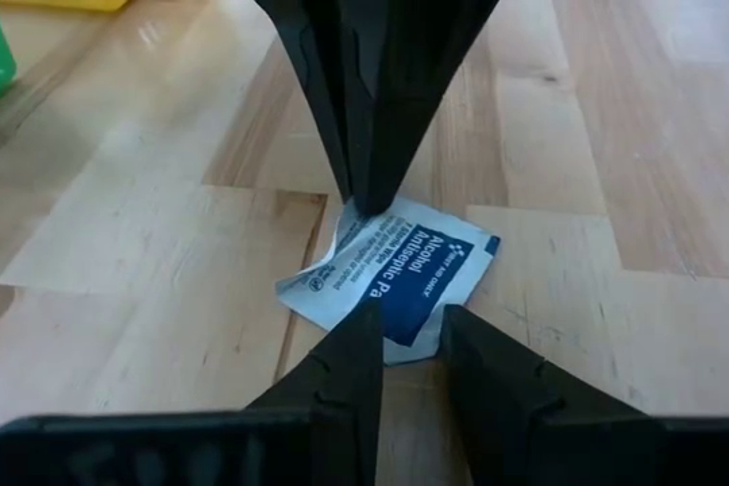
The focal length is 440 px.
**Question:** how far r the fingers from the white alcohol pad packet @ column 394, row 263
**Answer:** 0.016 m

